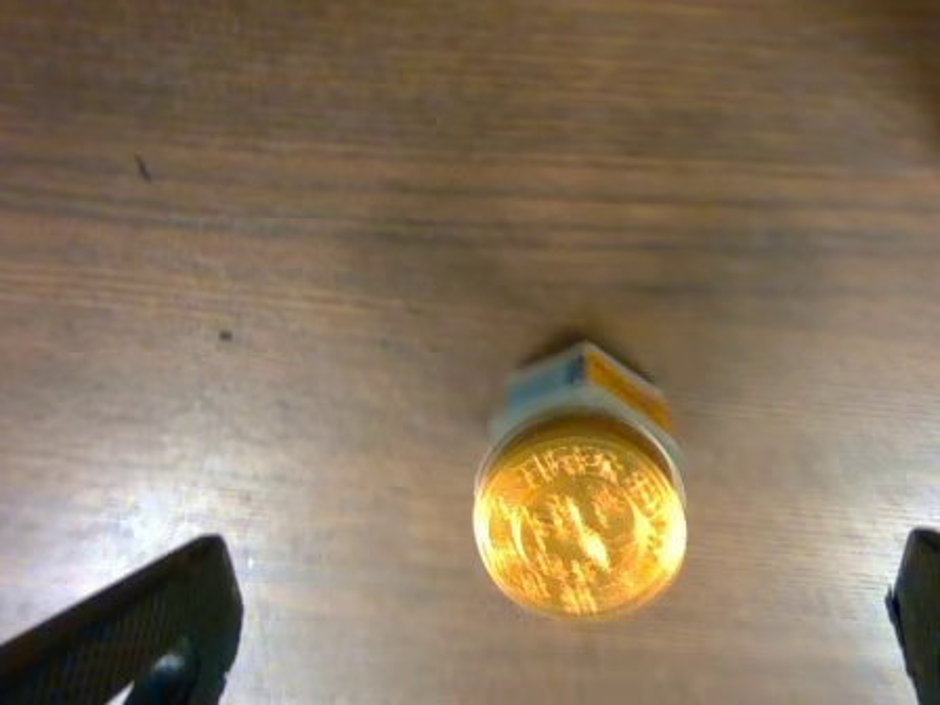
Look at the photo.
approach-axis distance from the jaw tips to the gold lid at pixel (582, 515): 2.3 cm
